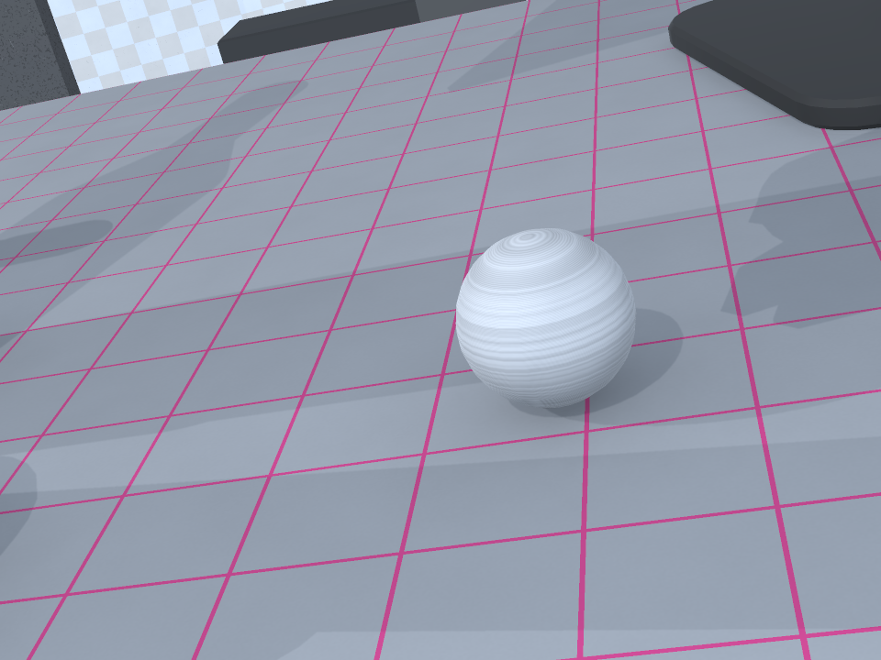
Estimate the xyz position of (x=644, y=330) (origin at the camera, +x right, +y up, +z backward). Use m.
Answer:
(0.050, 0.000, -0.317)

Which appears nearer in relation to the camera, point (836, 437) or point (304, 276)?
point (836, 437)

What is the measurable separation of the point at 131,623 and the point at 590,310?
11.2 centimetres

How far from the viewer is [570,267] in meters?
0.273

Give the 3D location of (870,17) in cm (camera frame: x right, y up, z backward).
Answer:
(15.5, 11.3, -47.0)

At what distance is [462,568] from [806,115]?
0.749 ft

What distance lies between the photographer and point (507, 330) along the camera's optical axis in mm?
272

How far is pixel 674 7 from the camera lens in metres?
0.589

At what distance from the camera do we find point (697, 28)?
51.1 centimetres

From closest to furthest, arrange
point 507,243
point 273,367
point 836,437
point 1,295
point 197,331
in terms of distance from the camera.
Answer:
1. point 836,437
2. point 507,243
3. point 273,367
4. point 197,331
5. point 1,295

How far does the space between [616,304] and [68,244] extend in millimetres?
275

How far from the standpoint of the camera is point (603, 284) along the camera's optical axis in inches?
10.80

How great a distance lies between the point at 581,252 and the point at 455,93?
284 millimetres

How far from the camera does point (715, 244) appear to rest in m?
0.352

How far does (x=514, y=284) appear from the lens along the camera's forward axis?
272 mm

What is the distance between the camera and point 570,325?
0.886 feet

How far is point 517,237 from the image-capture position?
0.282 meters

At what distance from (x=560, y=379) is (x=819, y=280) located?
84 millimetres

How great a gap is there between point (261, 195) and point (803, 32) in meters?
0.207

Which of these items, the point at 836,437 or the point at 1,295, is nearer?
the point at 836,437

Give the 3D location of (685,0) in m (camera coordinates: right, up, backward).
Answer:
(0.112, 0.151, -0.596)

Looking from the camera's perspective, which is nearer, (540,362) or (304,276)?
(540,362)

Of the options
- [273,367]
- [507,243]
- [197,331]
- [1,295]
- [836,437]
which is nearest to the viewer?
[836,437]
